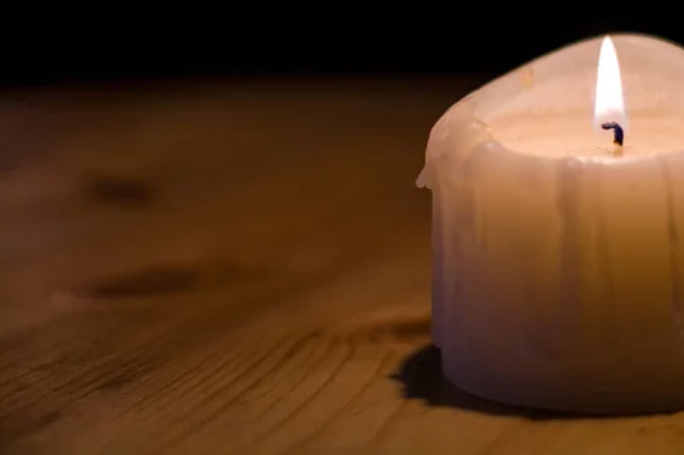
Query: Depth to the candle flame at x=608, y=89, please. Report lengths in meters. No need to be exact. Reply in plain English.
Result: From where the picture was taken, the candle flame at x=608, y=89 is about 0.49 meters away.
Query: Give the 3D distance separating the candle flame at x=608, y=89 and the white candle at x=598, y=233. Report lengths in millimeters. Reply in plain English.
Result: The real-world distance between the candle flame at x=608, y=89 and the white candle at x=598, y=233 is approximately 45 millimeters.
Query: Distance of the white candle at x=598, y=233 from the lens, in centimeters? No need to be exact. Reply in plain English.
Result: In camera coordinates, the white candle at x=598, y=233 has a depth of 45 centimeters.
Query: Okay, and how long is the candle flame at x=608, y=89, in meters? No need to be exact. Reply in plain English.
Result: The longest measurement of the candle flame at x=608, y=89 is around 0.02 meters.
